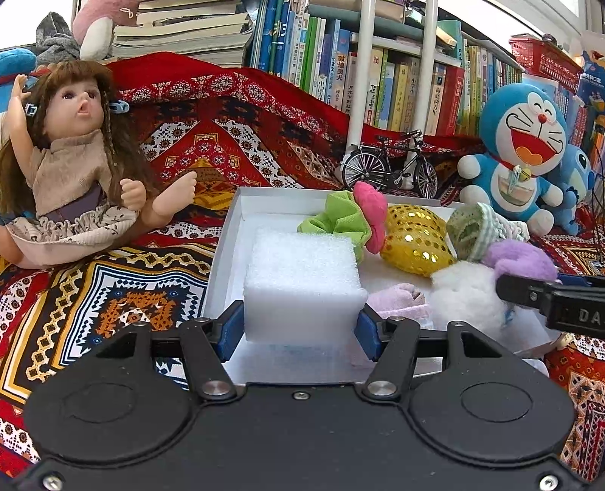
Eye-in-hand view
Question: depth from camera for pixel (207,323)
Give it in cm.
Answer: It's 10.1 centimetres away.

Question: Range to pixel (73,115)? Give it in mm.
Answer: It's about 182 millimetres away.

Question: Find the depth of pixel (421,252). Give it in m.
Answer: I'd estimate 0.234 metres.

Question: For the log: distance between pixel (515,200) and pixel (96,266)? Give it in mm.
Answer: Roughly 558 millimetres in a straight line.

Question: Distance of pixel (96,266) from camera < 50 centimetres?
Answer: yep

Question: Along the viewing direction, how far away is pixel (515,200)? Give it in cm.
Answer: It's 36.1 centimetres away.

